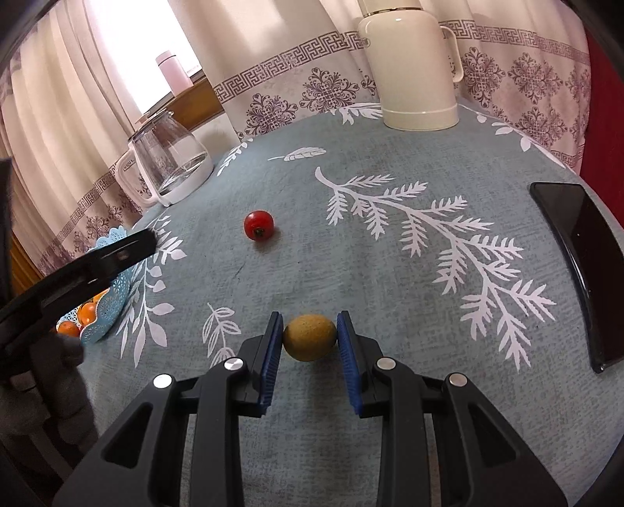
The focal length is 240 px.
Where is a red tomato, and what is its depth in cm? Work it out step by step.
Location: (258, 222)
Edge pixels: (243, 225), (273, 225)
Size in pixels = 273 - 243 = 30 px
Actual size ≈ 2.8 cm
Distance from the camera = focal length · actual size / size in pixels = 240 · 2.8 / 30 = 22.4 cm
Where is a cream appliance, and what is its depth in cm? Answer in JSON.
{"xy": [174, 164], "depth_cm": 43.9}
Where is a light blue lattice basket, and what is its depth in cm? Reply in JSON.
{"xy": [109, 307], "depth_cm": 20.8}
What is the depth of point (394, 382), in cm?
6.5
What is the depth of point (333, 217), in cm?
20.6
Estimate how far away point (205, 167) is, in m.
0.457
